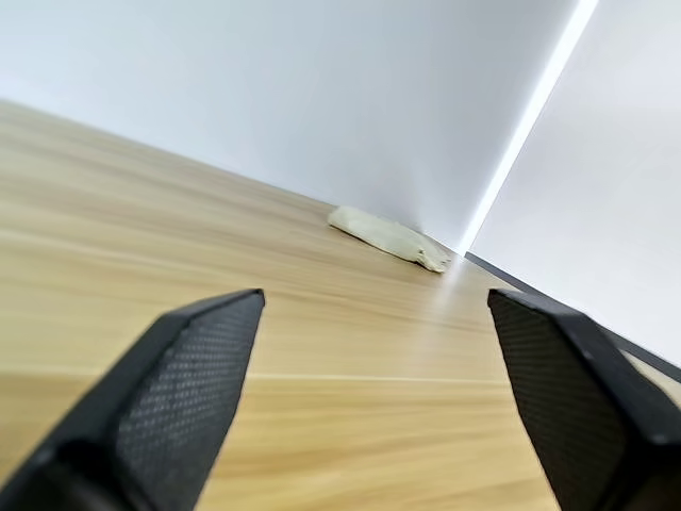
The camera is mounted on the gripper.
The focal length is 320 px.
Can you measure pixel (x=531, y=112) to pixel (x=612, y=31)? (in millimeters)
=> 219 mm
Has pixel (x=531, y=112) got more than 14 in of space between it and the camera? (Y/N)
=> Y
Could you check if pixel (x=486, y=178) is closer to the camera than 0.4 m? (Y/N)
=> N
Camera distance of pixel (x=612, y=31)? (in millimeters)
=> 709 mm
